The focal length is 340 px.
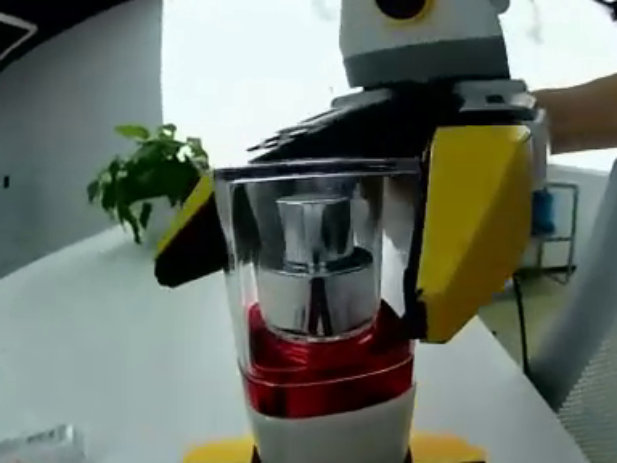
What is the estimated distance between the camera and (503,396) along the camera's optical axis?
0.197 meters

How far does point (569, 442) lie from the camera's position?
0.135 m

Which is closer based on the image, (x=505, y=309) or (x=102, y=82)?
(x=505, y=309)

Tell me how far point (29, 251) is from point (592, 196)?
483.4 cm

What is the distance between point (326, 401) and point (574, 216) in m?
2.956

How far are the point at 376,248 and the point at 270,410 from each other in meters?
0.039

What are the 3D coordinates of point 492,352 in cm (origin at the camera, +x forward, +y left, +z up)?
(25.4, -16.3, -10.2)

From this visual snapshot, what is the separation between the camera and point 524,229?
2.49 inches

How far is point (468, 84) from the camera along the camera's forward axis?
0.118m

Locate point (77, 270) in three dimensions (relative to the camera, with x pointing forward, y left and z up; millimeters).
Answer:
(699, 572, -76)

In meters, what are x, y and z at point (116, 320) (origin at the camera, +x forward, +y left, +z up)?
(0.395, 0.261, -0.112)

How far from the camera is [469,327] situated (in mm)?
304

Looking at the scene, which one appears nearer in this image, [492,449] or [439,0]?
[439,0]

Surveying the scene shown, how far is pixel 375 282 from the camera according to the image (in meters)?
0.062

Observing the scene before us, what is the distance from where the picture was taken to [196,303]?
0.438 metres

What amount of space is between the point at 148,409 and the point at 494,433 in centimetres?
25.4

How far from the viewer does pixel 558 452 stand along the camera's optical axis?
13.2cm

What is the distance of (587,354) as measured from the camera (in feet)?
0.569

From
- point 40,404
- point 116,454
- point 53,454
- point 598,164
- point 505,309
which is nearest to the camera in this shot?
point 53,454

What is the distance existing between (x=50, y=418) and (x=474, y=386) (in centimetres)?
35.4

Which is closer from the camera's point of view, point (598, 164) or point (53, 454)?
point (53, 454)

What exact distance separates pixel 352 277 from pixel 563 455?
20.3cm

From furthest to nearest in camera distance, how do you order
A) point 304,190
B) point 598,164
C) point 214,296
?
point 598,164
point 214,296
point 304,190
